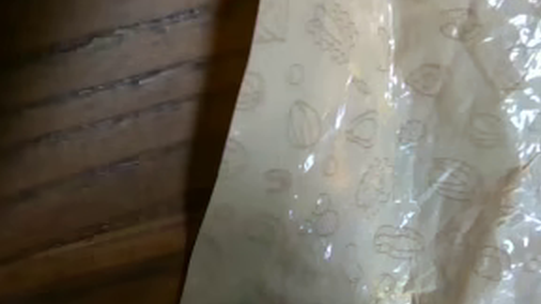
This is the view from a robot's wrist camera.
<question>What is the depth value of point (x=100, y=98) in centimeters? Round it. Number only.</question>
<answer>7</answer>
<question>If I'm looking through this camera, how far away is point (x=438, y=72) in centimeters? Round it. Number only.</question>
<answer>8</answer>
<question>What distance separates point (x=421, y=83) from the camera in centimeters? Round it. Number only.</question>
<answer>8</answer>
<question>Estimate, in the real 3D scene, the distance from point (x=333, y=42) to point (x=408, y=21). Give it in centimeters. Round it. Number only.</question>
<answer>1</answer>
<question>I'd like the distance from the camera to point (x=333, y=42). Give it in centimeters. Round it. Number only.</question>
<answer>8</answer>
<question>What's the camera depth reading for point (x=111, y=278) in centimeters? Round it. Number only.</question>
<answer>8</answer>
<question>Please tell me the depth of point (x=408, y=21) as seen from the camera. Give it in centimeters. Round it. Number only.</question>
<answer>8</answer>
